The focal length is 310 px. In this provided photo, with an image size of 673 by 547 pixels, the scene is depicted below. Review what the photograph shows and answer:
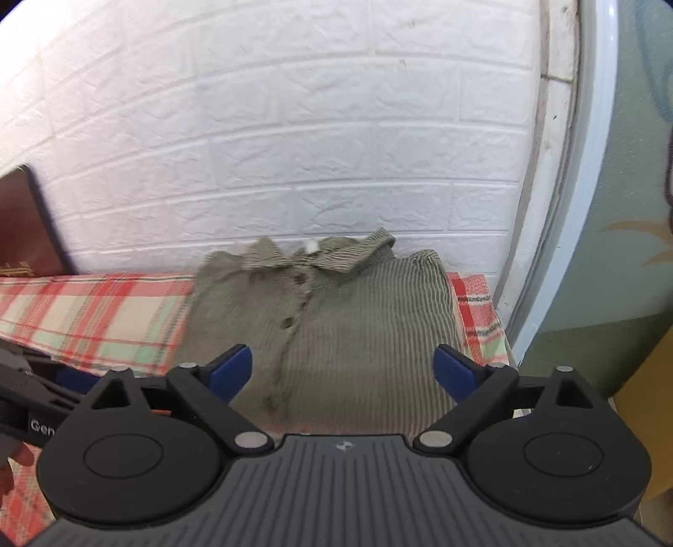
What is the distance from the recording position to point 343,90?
0.308 meters

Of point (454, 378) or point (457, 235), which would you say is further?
point (457, 235)

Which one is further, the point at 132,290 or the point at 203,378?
the point at 132,290

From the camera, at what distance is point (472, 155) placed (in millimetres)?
350

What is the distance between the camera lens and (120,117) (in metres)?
0.304

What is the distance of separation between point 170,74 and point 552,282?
1.976ft

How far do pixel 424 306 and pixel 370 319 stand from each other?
1.95 inches

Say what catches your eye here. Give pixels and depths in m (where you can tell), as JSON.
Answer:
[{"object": "dark panel", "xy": [25, 223]}, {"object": "pale blue painted wall", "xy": [623, 211]}, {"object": "white brick-pattern wall", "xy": [295, 147], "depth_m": 0.344}]

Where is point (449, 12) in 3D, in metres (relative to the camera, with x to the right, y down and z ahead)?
(0.109, -0.273, 0.231)

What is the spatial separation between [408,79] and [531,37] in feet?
0.529

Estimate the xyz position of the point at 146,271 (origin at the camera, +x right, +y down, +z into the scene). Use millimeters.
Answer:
(-334, -6, 460)

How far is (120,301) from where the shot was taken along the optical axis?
1.185 feet

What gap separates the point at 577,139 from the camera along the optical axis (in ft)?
0.909

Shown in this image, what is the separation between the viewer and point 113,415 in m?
0.053

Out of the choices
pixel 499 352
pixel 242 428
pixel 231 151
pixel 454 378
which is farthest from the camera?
pixel 231 151

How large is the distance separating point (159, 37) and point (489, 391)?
0.439 meters

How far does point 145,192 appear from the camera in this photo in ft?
1.232

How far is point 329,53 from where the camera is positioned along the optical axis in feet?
0.917
